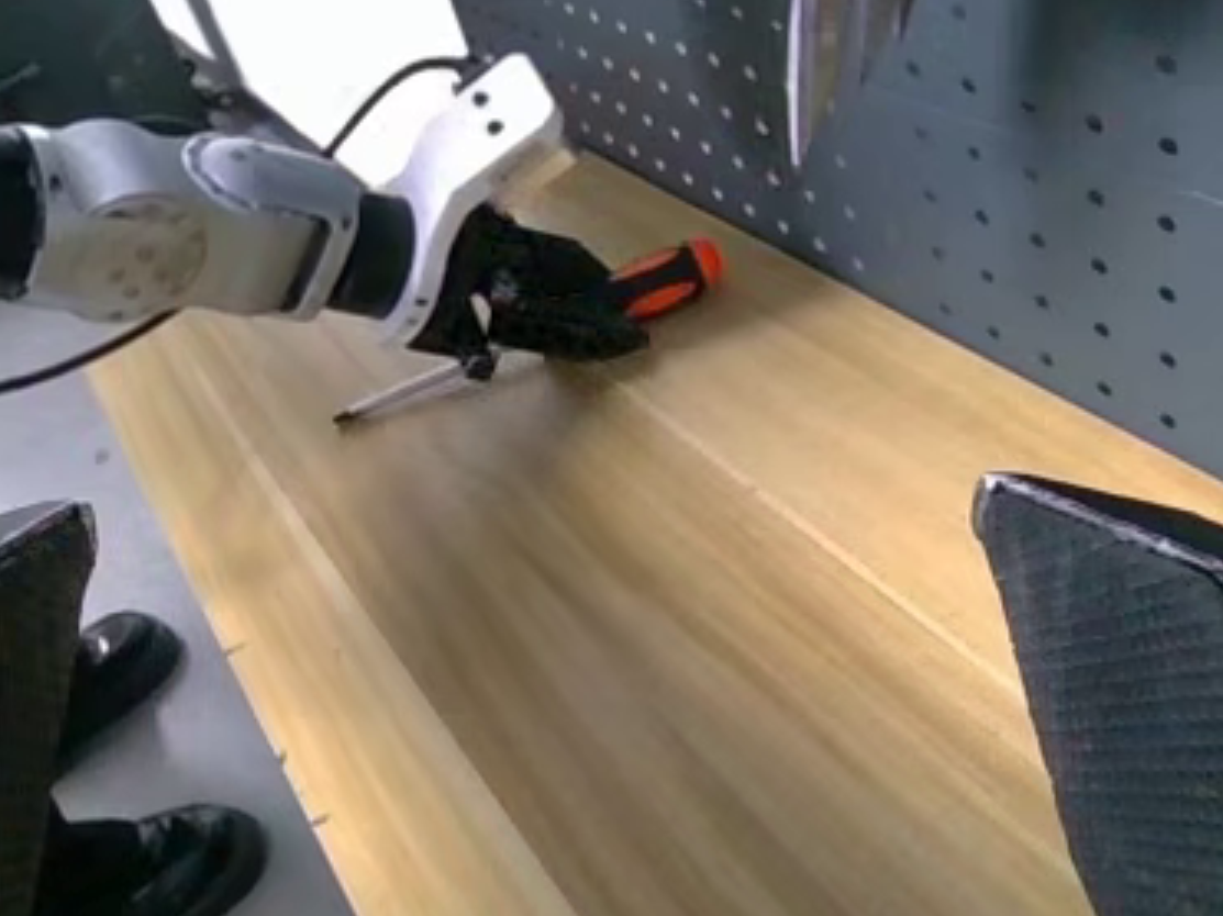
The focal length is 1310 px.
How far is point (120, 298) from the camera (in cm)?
44.6
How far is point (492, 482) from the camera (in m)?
0.522
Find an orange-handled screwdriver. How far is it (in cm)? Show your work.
Location: (677, 275)
Endpoints: (621, 303), (718, 254)
Apparent span = sqrt((718 - 621)^2 + (303 - 254)^2) = 109 px
Actual span: about 4.8 cm
Distance from the camera = focal length * actual span / apparent span = 1310 * 4.8 / 109 = 57.7 cm
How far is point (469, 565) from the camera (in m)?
0.490
